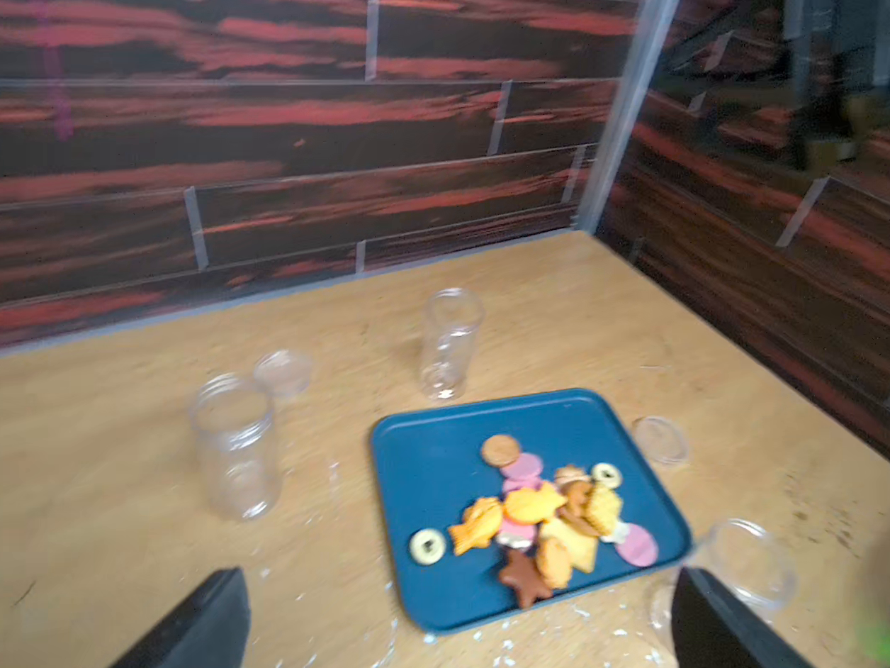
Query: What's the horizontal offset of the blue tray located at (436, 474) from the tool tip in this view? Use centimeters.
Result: 1.5 centimeters to the left
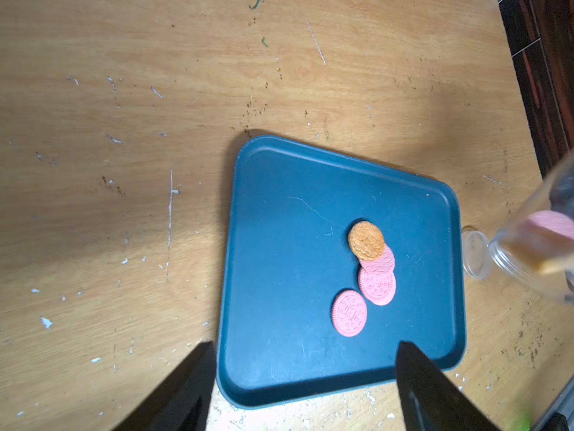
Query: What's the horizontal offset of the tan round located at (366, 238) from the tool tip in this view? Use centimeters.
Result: 7.1 centimeters to the right
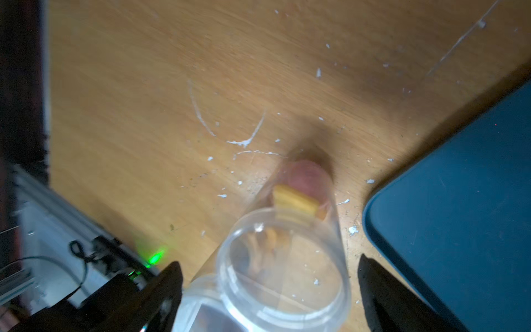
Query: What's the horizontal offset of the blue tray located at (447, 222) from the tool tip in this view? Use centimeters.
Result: 15.7 centimeters to the right
